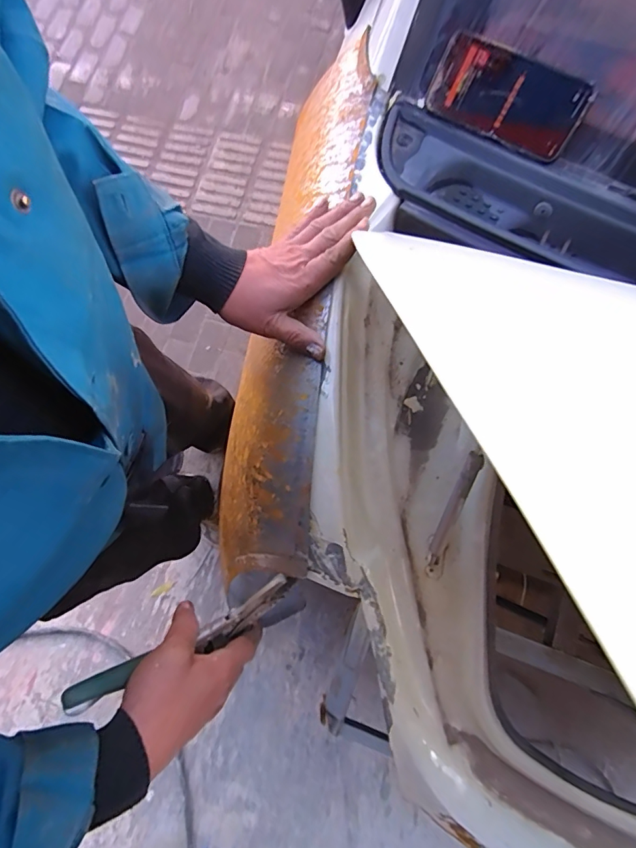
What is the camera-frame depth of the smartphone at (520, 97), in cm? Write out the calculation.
Edges: (437, 65), (577, 128)
Physical span across the line of sight ≈ 16.5 cm
Apparent span = √((577 - 437)² + (128 - 65)²) = 154 px
Focal length ≈ 460 px
Distance = focal length · physical span / apparent span = 460 · 16.5 / 154 = 49.3 cm
